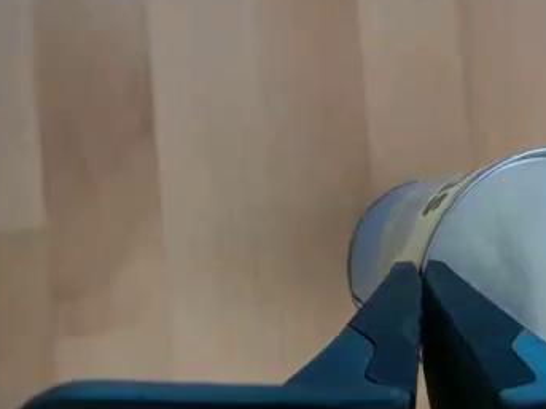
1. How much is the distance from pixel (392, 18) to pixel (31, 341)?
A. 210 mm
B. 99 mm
A. 210 mm
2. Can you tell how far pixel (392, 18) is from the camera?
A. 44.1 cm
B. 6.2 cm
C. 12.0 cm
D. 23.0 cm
D. 23.0 cm
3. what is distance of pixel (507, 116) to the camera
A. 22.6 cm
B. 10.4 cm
A. 22.6 cm
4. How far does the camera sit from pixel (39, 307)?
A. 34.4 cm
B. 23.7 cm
B. 23.7 cm
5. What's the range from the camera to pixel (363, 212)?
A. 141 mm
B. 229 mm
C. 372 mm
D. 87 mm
B. 229 mm
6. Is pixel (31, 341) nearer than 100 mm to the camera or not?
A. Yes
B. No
B. No
